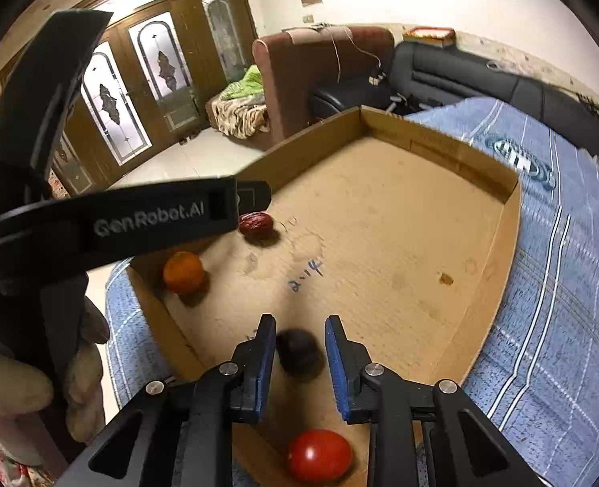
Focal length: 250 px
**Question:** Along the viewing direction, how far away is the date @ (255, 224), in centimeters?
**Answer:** Approx. 18.5 cm.

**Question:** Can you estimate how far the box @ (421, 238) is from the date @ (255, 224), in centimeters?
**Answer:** Approx. 12.8 cm.

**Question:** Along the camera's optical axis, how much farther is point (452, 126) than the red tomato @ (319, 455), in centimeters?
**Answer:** Approx. 22.3 cm.

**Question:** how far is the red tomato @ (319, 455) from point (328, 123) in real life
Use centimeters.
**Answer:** Approx. 27.9 cm.

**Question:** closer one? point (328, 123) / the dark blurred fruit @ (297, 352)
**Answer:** The dark blurred fruit @ (297, 352).

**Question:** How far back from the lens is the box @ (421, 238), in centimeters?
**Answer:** Approx. 17.3 cm.

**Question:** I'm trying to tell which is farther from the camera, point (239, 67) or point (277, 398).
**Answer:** Point (239, 67).

